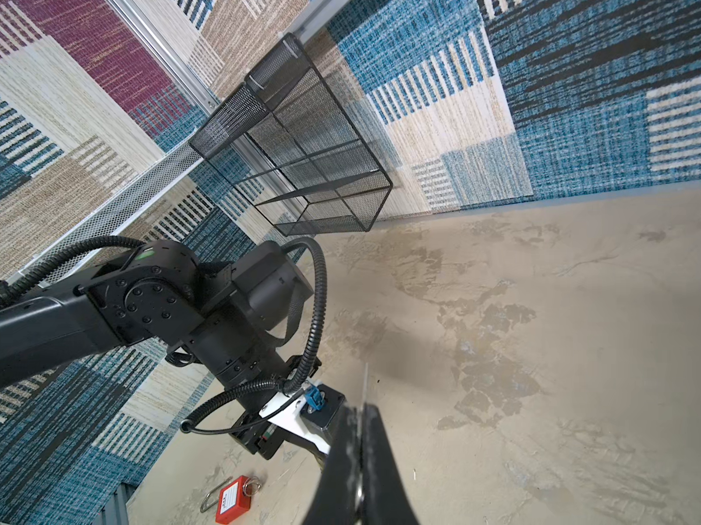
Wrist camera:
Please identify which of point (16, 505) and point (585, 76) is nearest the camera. Point (585, 76)
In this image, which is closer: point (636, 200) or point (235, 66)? Point (636, 200)
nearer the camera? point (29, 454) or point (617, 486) Point (617, 486)
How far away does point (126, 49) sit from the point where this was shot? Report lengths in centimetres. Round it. About 66cm
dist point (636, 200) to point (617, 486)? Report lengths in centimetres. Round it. About 31cm
